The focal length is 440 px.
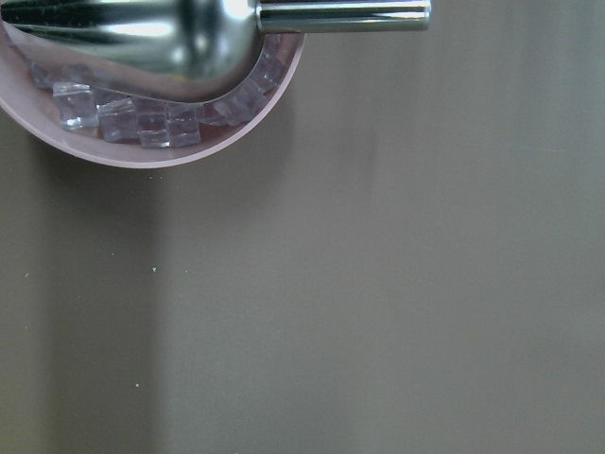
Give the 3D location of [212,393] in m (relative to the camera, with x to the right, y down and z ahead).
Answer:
(-0.077, 0.142, 0.370)

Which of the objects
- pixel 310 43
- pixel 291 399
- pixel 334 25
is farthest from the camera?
pixel 291 399

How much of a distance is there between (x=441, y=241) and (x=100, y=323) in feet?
0.963

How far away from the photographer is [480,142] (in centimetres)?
37.7

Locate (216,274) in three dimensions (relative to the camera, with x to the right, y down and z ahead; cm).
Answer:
(-7.2, 4.1, 36.1)

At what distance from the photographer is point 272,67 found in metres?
0.285

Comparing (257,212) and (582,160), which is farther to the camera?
(582,160)

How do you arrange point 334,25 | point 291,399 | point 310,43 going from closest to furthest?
point 334,25 < point 310,43 < point 291,399

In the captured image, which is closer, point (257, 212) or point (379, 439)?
point (257, 212)

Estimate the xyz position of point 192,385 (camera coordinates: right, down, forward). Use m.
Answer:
(-0.094, 0.134, 0.367)

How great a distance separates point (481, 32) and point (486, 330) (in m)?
0.259

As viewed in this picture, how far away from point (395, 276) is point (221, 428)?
198 mm

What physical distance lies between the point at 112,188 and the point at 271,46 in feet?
0.552

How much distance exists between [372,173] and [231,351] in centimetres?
19.2

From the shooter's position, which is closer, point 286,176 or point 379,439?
point 286,176

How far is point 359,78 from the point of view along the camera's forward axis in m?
0.360

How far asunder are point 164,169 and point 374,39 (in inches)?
7.90

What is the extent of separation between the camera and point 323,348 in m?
0.378

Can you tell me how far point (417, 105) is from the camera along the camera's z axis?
36.7cm

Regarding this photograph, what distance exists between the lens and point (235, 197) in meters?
0.357

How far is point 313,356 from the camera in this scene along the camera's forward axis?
0.377m

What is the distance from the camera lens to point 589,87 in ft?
1.258

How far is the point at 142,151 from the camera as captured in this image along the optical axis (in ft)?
0.956
